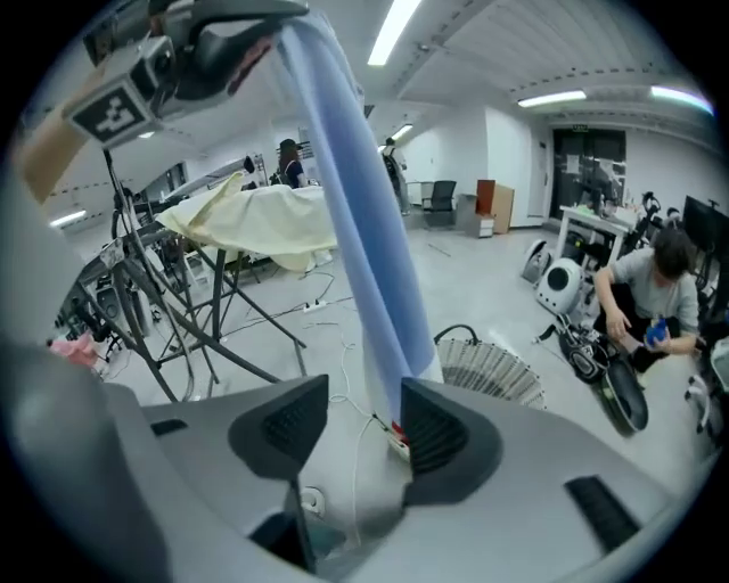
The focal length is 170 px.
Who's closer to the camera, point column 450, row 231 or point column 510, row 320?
point column 510, row 320
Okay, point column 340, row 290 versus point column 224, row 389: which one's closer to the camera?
point column 224, row 389
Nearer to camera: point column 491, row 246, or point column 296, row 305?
point column 296, row 305
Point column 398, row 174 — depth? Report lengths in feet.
10.4 feet
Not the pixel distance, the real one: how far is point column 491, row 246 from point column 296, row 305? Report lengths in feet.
9.1 feet
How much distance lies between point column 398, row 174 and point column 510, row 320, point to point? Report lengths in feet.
11.5 feet
